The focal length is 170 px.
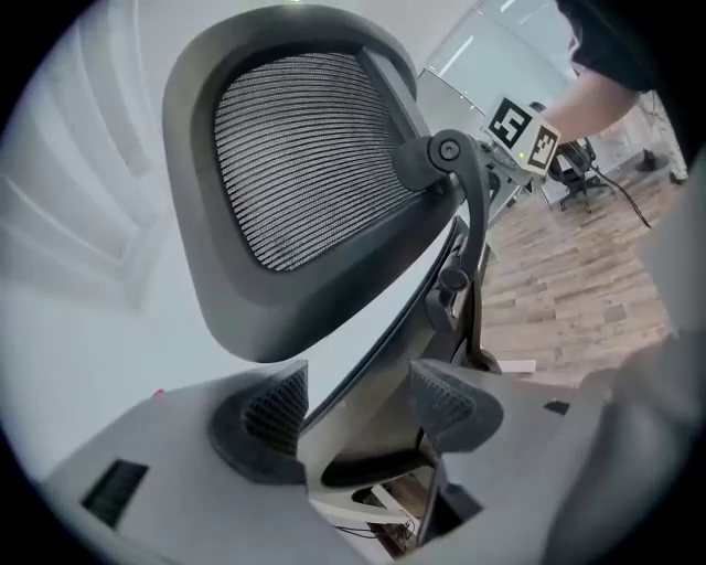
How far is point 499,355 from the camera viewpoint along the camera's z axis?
2.628 ft

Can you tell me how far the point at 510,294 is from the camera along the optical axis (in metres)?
1.045

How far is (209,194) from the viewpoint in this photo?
0.201ft

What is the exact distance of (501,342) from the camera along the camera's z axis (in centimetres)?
85.6

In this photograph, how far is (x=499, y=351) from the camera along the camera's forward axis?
32.41 inches

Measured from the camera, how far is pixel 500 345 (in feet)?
2.771
